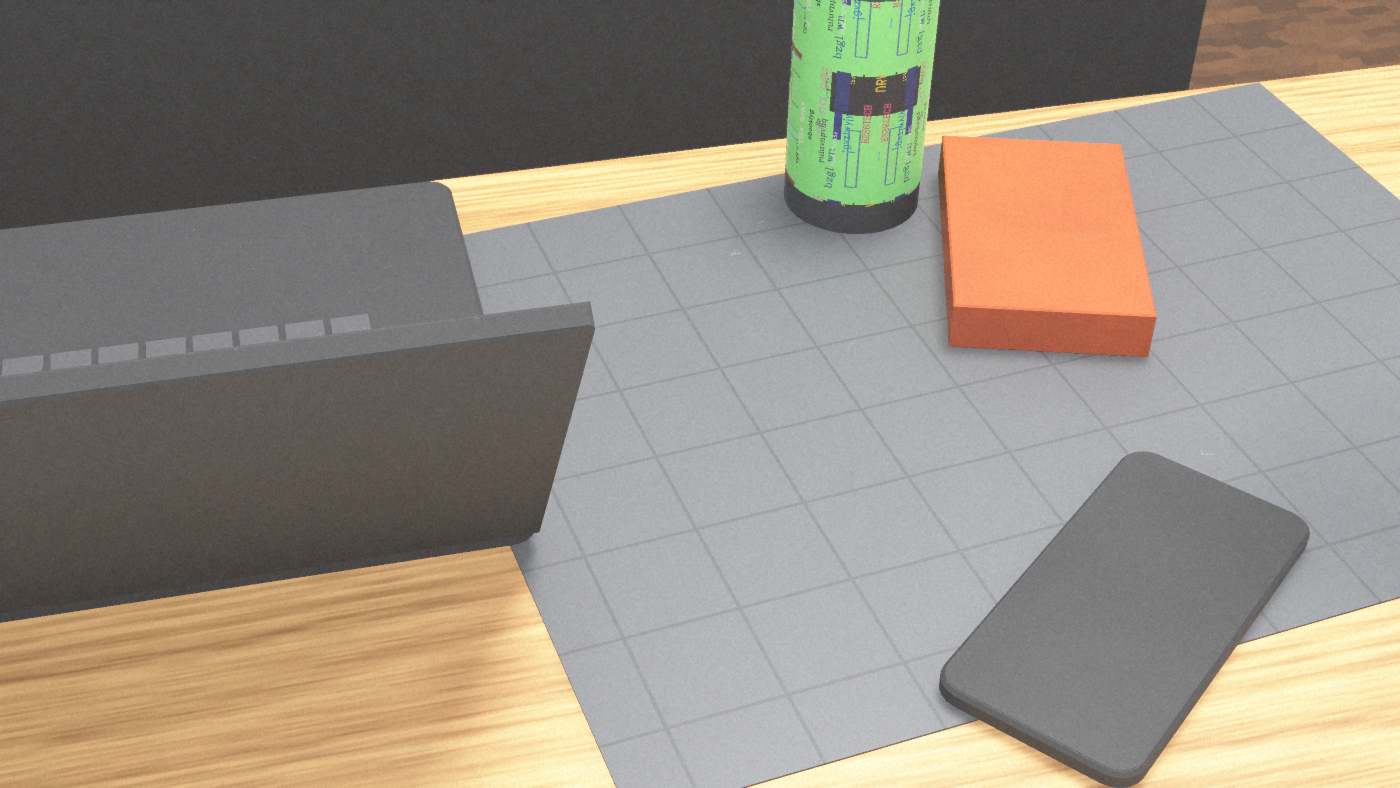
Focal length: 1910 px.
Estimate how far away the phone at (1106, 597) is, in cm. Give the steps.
Real span ≈ 7.9 cm
Edges: (1042, 552), (1216, 674)
Apparent span = √((1216 - 1042)² + (674 - 552)²) = 213 px
Depth = focal length · real span / apparent span = 1910 · 7.9 / 213 = 70.8 cm
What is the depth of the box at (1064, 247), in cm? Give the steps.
Real span ≈ 8.8 cm
Edges: (942, 241), (1142, 251)
Apparent span = √((1142 - 942)² + (251 - 241)²) = 200 px
Depth = focal length · real span / apparent span = 1910 · 8.8 / 200 = 84.0 cm
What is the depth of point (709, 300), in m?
0.848
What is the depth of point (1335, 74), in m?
1.019
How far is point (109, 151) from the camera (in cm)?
119.8
